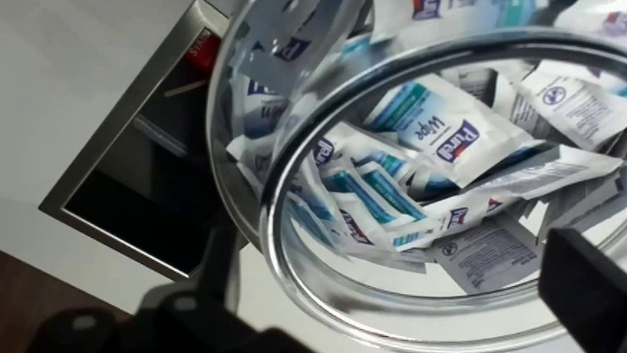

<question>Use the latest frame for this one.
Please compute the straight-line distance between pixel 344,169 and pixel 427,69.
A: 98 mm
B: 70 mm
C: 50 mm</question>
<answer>A</answer>
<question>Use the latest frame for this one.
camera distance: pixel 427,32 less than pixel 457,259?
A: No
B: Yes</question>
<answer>B</answer>
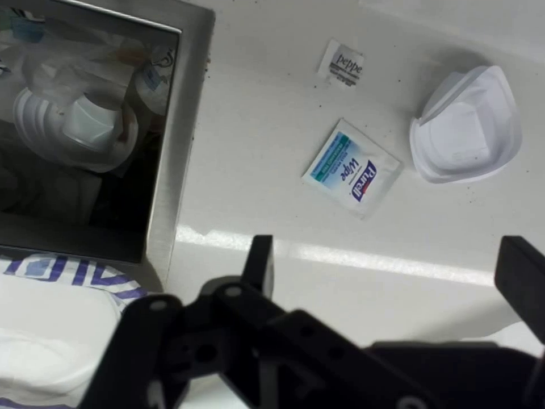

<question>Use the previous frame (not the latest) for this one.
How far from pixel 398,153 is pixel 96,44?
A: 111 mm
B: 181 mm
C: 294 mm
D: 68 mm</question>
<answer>C</answer>
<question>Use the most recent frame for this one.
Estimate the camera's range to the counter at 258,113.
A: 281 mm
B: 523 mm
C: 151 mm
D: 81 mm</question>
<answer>A</answer>
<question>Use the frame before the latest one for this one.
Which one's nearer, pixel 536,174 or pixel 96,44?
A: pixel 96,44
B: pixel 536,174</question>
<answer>B</answer>
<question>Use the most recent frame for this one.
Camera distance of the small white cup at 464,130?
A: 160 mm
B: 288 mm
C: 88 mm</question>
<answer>B</answer>
